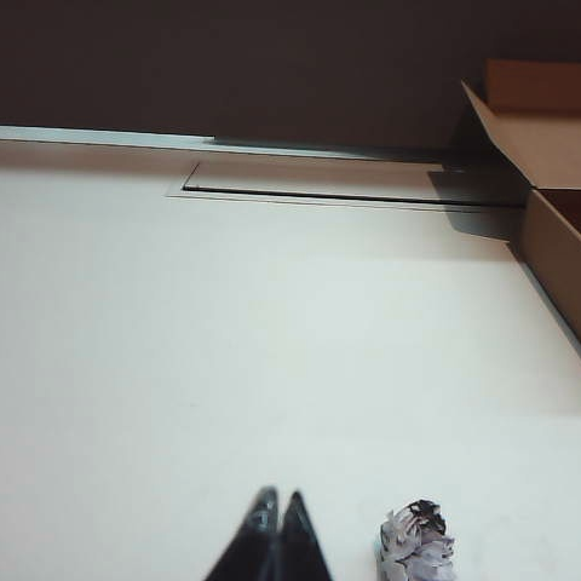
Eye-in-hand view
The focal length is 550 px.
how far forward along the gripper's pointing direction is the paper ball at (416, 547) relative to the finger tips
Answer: 8.6 cm from the fingertips.
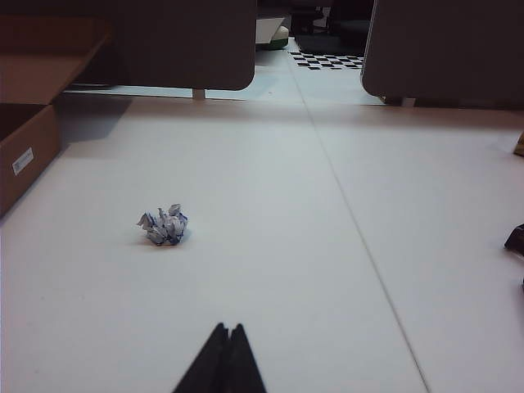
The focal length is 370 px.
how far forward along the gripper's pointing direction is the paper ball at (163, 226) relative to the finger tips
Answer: 20.8 cm from the fingertips.
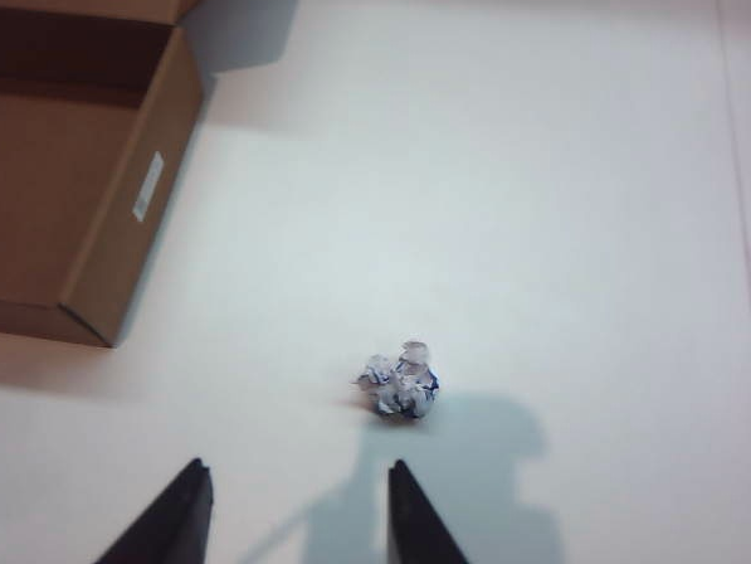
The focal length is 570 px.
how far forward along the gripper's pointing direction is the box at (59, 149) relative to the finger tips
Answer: 29.8 cm from the fingertips.
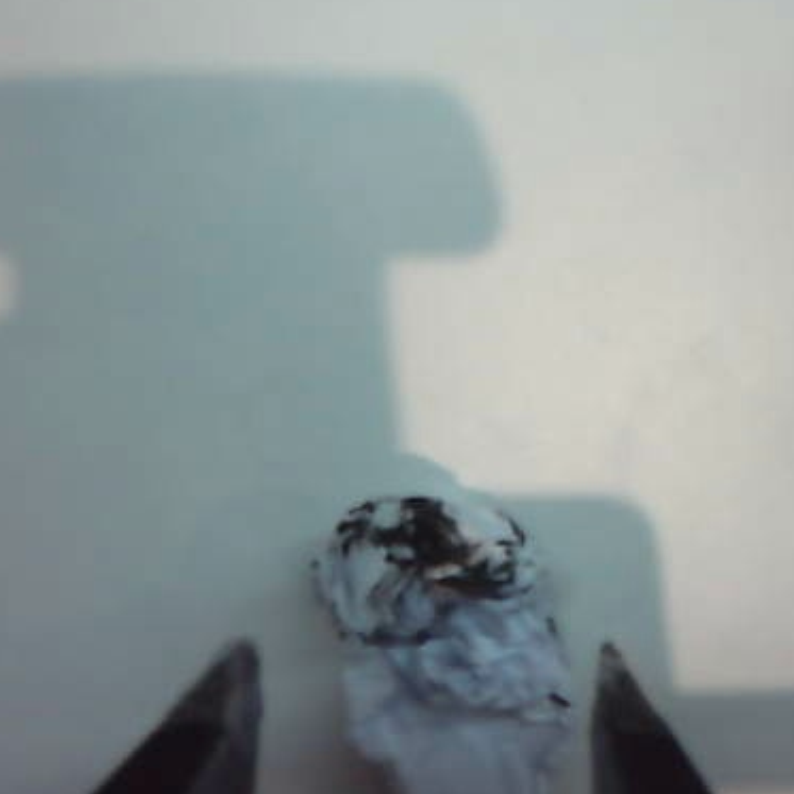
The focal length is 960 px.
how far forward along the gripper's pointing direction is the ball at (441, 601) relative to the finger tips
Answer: 2.8 cm from the fingertips.
